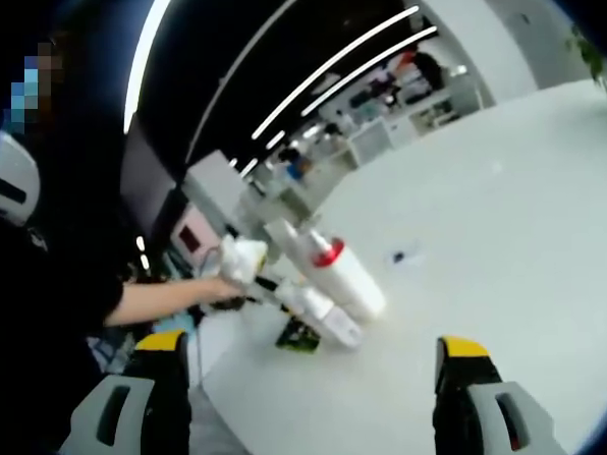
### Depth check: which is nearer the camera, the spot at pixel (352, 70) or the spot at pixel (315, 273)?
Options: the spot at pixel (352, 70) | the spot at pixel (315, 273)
the spot at pixel (315, 273)

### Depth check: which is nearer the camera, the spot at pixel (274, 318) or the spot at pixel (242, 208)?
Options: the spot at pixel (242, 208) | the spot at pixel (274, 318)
the spot at pixel (274, 318)

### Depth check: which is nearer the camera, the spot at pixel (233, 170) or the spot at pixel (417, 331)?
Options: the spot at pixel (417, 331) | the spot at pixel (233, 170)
the spot at pixel (417, 331)

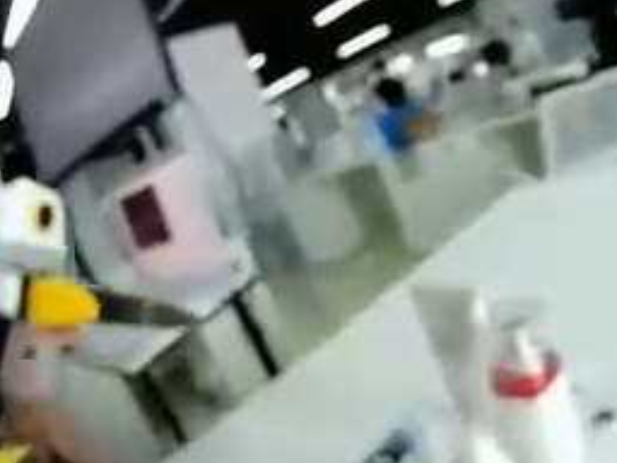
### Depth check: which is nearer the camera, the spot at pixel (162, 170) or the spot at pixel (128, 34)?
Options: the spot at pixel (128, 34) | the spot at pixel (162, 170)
the spot at pixel (128, 34)

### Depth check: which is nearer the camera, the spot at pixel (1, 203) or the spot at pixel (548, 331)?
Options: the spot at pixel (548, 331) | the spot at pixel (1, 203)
the spot at pixel (1, 203)

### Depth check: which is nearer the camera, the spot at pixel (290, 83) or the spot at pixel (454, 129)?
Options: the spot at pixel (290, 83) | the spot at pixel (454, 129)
the spot at pixel (454, 129)

